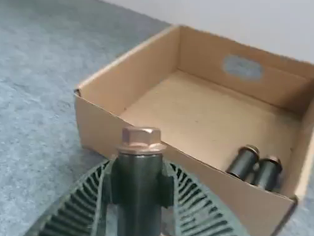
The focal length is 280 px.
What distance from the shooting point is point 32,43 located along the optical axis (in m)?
0.421

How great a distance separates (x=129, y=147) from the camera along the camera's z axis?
11.5 centimetres

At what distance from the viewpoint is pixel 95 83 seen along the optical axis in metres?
0.243

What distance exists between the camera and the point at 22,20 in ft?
1.576

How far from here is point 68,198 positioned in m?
0.097

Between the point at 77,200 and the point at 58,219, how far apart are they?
1.0 cm

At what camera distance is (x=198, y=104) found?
32.9 centimetres

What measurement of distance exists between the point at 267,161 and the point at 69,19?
1.324 feet

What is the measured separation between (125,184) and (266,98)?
10.54 inches

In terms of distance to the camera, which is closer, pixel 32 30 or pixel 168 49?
pixel 168 49

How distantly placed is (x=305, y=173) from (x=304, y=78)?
15.9 cm

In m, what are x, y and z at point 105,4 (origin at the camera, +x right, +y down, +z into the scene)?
(-0.101, -0.222, 0.562)

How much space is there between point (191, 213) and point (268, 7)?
15.30 inches

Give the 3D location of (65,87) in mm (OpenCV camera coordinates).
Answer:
(-108, -36, 342)

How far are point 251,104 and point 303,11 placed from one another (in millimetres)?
159

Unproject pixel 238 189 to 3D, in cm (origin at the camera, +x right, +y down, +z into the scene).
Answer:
(5.2, 4.6, 18.5)

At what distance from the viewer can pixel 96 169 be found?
115 mm

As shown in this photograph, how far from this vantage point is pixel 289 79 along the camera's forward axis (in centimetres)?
31.2

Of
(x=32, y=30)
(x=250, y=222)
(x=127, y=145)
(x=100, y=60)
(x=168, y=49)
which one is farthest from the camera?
(x=32, y=30)

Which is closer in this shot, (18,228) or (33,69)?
(18,228)

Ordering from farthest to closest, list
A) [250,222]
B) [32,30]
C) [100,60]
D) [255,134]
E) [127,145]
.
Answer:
[32,30] → [100,60] → [255,134] → [250,222] → [127,145]

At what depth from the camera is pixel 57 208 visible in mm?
92

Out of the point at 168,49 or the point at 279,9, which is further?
the point at 279,9
